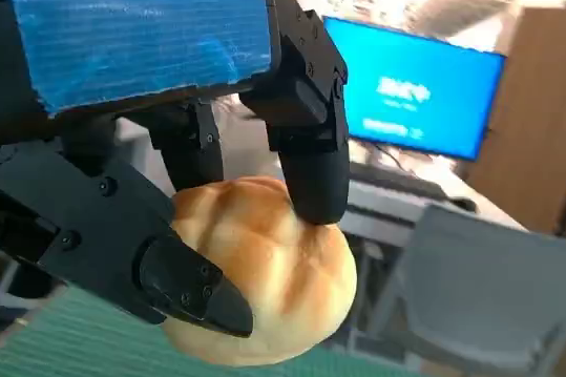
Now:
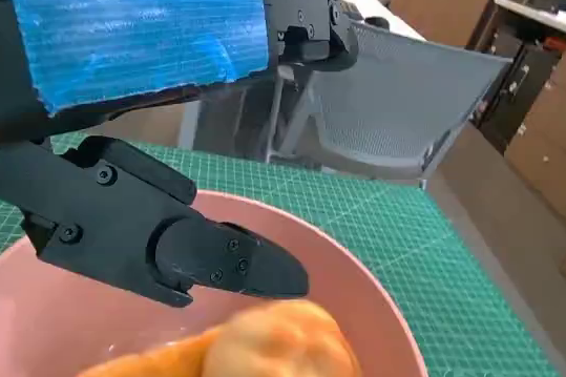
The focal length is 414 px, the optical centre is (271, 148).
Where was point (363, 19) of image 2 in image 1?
[448, 200]
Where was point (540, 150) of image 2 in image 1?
out of view
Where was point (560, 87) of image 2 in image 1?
out of view
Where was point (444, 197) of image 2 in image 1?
out of view
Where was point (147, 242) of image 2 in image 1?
on the gripper
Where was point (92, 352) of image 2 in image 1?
out of view
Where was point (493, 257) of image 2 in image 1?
out of view
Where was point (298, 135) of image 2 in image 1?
[385, 317]
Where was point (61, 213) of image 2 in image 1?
on the gripper
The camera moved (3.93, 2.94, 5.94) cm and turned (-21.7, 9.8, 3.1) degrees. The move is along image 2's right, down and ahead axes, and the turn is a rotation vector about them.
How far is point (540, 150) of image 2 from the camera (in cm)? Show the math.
Same point in image 1: out of view, so can't triangulate
Depth by eye: about 221.0 cm
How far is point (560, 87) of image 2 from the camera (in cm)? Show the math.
Same point in image 1: out of view, so can't triangulate
Depth by eye: about 217.6 cm
